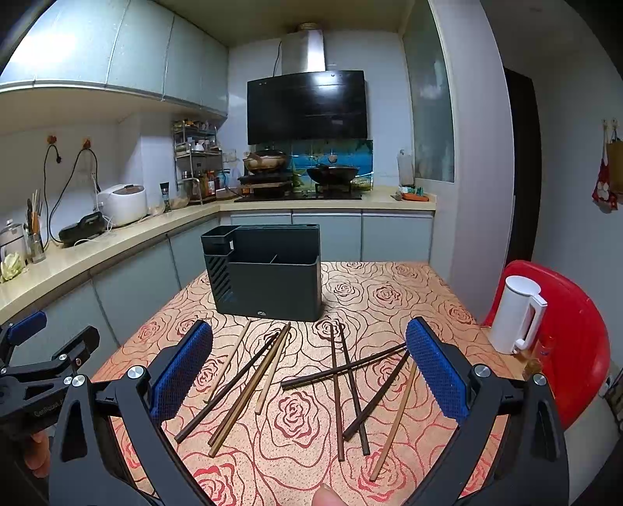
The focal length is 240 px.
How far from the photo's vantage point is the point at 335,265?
66.0 centimetres

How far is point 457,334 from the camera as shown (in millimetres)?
346

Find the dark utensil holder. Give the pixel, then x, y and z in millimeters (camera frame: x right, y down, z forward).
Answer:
(273, 273), at (-61, 29, 397)

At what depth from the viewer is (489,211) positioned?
0.795 metres

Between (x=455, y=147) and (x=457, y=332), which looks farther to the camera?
(x=455, y=147)

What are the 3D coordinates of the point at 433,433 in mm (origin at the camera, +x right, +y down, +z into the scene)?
(139, 200, 186)

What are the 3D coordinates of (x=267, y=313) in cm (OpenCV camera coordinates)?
(-7.8, 10.8, 43.2)

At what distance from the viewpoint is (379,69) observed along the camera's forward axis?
4.314 feet

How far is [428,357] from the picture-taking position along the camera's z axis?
0.277 feet

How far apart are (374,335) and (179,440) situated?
331mm

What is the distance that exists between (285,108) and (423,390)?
1706mm

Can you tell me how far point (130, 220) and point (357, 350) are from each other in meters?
1.208

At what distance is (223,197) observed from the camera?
154.4 cm

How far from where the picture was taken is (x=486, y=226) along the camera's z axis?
2.683 ft

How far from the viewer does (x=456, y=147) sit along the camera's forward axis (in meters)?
0.755

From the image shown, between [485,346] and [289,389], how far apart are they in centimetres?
32.1

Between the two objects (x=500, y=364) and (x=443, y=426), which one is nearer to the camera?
(x=443, y=426)
